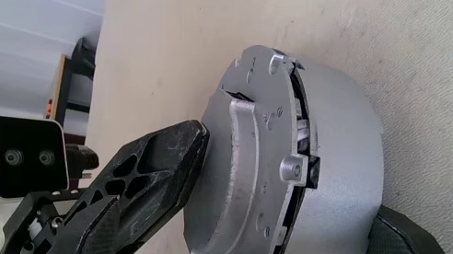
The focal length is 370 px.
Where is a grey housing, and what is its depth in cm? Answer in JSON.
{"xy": [330, 174], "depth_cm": 8.5}
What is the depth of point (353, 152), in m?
0.089
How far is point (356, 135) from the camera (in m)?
0.092
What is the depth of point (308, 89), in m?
0.093
